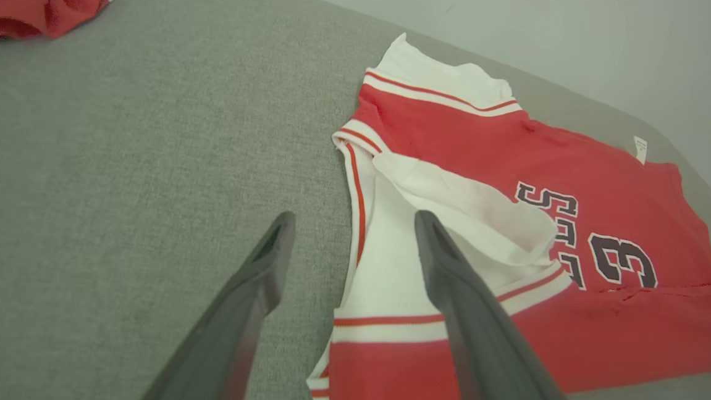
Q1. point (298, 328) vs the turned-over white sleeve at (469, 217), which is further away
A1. The turned-over white sleeve at (469, 217).

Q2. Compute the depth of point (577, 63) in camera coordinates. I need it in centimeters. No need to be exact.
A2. 64cm.

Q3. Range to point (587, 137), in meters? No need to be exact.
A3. 0.34m.

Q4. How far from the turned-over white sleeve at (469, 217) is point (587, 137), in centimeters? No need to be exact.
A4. 26cm.

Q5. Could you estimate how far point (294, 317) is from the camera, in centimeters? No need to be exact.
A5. 15cm.

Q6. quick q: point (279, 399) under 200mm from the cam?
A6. Yes.

